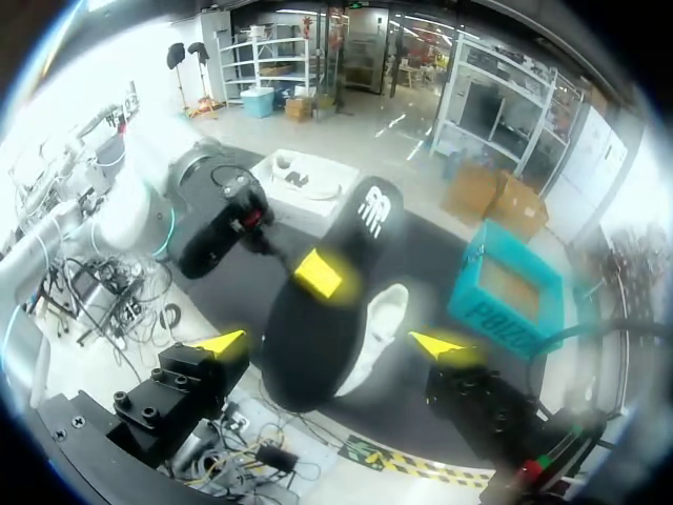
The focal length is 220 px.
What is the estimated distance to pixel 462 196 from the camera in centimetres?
177.7

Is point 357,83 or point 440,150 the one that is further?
point 357,83

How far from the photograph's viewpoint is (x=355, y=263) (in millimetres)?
203

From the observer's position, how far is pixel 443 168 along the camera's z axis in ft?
7.95

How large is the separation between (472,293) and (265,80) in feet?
14.26

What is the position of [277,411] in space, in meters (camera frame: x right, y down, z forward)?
(-0.271, 0.821, 0.919)

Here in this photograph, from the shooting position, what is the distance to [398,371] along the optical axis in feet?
1.55

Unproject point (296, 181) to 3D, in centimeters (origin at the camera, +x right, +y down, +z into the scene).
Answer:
(-12.4, -26.8, 78.8)

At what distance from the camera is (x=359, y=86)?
419.3 cm

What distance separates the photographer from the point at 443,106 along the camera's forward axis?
2.13 meters

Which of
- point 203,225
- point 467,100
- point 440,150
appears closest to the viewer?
point 203,225

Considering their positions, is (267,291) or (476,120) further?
(476,120)

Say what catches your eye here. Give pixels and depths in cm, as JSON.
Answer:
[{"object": "insole", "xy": [317, 348], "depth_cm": 17.8}]

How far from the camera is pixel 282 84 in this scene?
2963 millimetres

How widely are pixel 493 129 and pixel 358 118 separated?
2205 millimetres

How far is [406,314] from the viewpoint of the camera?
1.842ft

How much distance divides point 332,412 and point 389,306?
289mm

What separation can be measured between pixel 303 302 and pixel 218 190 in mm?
124
